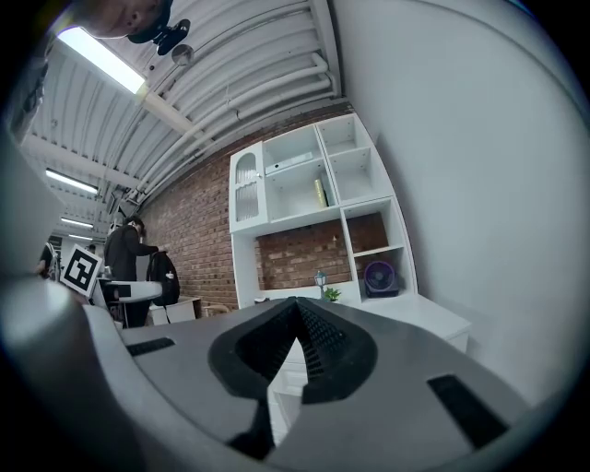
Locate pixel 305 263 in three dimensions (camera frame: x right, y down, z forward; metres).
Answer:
(0.073, 0.251, 1.046)

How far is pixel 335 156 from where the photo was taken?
2.538 feet

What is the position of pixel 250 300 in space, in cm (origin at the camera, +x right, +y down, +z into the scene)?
(-32.4, 50.2, 90.3)

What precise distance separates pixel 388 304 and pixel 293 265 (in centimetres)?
70.2

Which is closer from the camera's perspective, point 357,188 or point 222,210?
point 357,188

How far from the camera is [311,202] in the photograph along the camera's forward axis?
1028 mm

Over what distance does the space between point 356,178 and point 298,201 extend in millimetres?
469

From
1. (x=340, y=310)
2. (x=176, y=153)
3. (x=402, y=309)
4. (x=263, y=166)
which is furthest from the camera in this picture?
(x=176, y=153)

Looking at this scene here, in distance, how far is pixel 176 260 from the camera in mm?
1555

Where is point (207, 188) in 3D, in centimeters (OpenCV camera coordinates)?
(-110.8, -52.6, 154.9)

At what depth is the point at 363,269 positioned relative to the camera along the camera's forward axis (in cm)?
83.4

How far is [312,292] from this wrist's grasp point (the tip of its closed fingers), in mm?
900

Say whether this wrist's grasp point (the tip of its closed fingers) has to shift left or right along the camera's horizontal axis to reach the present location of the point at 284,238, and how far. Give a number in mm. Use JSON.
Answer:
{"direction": "left", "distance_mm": 87}

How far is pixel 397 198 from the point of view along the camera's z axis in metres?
0.91

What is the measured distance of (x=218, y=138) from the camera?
146.0cm

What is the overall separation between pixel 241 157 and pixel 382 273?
4.047 feet

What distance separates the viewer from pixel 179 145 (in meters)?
1.28

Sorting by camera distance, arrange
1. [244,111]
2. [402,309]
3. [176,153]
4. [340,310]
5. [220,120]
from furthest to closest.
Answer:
[176,153] → [220,120] → [244,111] → [402,309] → [340,310]

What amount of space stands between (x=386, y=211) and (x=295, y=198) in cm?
64.8

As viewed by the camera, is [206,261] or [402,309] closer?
[402,309]

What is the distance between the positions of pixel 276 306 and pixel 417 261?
3.562 feet

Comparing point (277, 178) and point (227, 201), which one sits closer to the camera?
point (277, 178)

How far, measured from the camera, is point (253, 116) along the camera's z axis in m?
1.28

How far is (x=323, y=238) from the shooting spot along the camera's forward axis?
3.403ft

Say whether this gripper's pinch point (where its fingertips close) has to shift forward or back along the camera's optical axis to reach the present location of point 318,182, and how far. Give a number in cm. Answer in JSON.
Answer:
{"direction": "forward", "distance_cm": 75.3}

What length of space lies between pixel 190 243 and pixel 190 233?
0.429 feet

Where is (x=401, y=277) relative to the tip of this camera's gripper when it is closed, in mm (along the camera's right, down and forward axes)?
(591, 206, 538)
